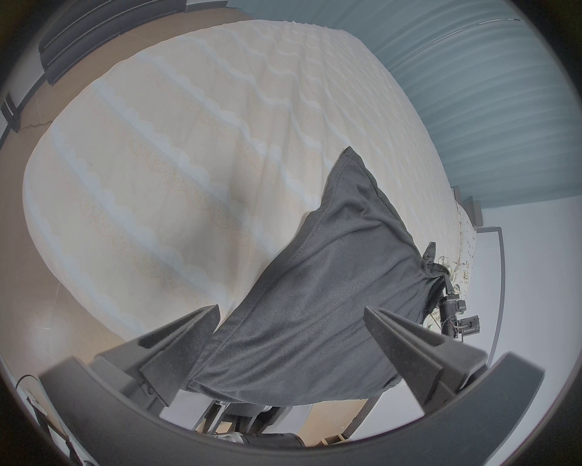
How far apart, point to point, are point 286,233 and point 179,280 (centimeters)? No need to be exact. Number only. 12
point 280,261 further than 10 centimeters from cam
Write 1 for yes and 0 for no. 1
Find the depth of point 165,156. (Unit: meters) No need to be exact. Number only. 0.12
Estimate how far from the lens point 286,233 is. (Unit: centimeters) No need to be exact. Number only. 18
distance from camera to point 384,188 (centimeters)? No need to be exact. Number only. 29
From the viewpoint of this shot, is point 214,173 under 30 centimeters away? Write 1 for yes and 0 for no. 1
